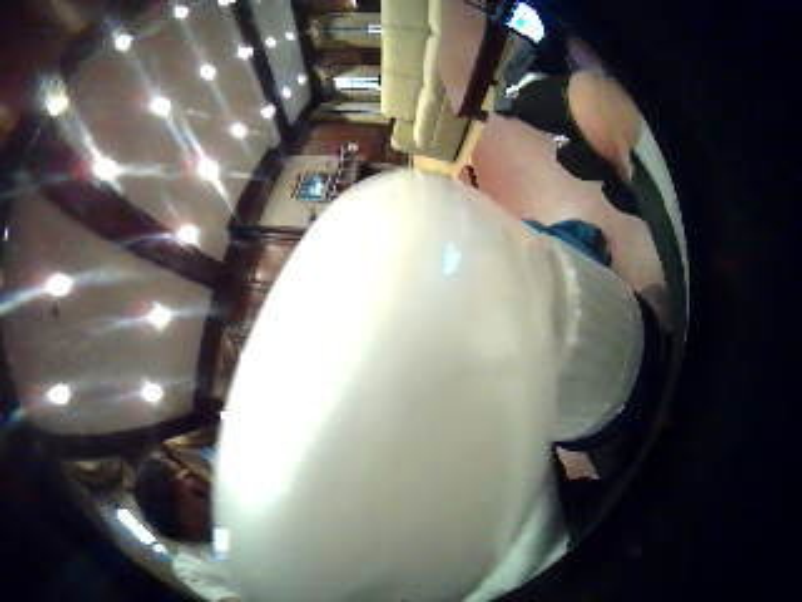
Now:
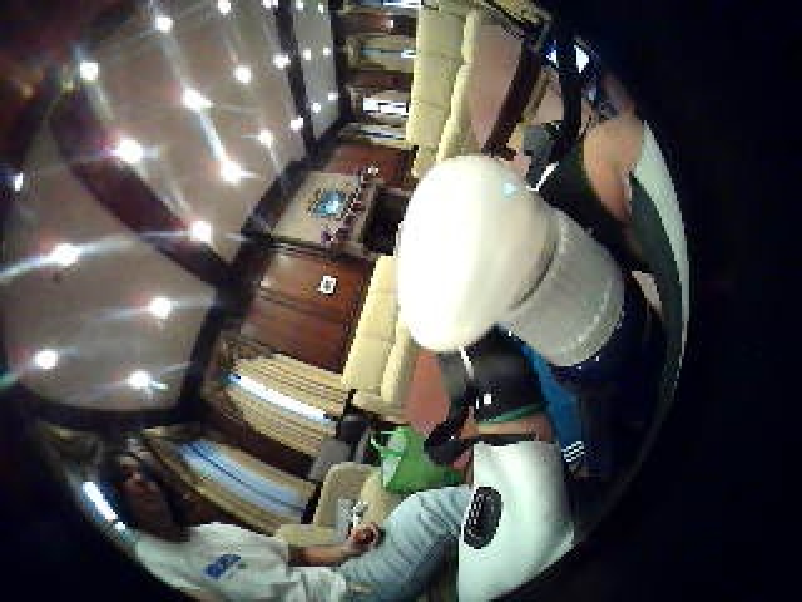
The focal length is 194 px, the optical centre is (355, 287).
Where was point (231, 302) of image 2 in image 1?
[229, 299]
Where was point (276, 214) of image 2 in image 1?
[260, 205]
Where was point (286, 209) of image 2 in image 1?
[270, 198]
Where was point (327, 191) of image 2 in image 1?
[308, 175]
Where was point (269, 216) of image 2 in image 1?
[253, 209]
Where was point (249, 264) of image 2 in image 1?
[241, 260]
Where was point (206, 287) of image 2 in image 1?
[202, 288]
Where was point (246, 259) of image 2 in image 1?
[237, 256]
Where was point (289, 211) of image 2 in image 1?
[272, 200]
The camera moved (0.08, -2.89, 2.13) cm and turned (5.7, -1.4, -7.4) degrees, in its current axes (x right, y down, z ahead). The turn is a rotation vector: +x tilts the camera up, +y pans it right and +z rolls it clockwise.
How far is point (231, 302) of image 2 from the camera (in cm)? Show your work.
In image 1: (229, 299)
Lens distortion: too large to triangulate
Depth by eye ≈ 391.9 cm
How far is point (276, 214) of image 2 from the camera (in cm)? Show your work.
In image 1: (260, 205)
Lens distortion: too large to triangulate
Depth by eye ≈ 428.0 cm
